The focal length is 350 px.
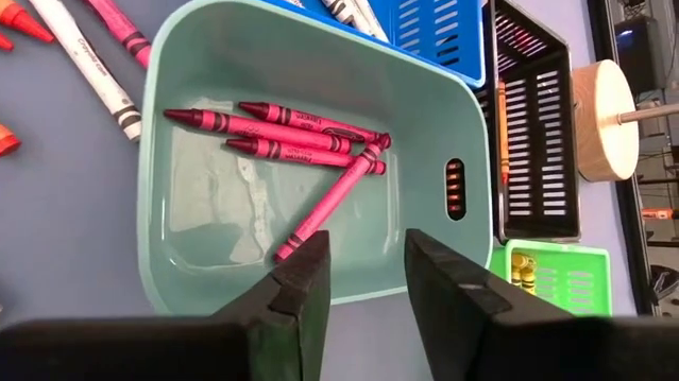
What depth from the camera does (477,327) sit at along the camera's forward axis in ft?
0.212

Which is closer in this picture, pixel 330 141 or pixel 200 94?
pixel 200 94

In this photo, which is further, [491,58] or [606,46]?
[606,46]

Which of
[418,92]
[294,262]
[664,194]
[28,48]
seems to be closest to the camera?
[294,262]

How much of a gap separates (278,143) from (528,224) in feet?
0.704

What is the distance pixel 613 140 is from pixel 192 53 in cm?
43.4

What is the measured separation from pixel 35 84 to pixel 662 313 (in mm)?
670

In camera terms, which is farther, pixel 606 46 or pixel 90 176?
pixel 606 46

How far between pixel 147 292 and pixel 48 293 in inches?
2.42

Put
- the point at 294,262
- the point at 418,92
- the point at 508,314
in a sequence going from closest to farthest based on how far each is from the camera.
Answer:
the point at 508,314 → the point at 294,262 → the point at 418,92

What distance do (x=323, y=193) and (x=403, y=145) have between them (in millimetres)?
63

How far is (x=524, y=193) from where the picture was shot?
0.279 metres

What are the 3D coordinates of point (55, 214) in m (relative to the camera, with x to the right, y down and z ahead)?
(-0.101, 0.009, 0.122)

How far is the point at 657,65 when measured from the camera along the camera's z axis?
7.547 feet

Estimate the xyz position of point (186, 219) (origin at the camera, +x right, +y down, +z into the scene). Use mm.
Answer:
(-64, 12, 145)

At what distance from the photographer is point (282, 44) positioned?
0.417 ft

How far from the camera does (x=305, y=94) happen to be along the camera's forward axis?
0.170 meters

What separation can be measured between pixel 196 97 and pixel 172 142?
0.023 m

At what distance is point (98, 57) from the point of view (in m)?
0.127

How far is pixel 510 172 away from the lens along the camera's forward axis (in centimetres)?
28.8

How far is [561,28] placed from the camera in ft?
1.325

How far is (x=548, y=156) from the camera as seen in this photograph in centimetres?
26.9

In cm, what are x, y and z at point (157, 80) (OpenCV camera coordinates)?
(-4.9, -3.0, 9.3)
